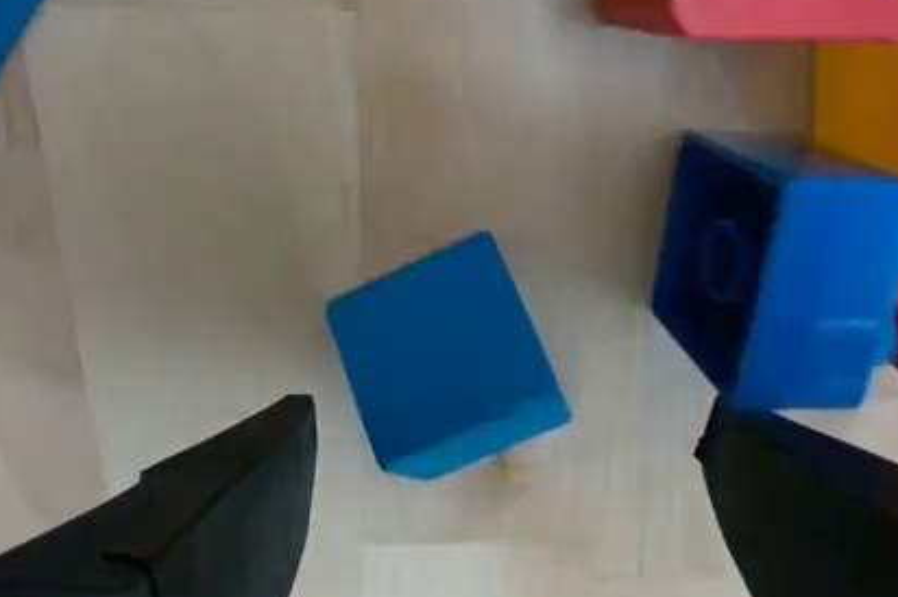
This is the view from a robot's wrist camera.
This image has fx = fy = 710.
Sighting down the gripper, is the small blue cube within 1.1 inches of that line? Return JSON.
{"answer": true}
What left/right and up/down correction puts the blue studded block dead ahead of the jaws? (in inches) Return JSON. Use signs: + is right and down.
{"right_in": 1.4, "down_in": -1.0}
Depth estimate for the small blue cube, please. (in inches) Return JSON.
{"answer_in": 4.4}
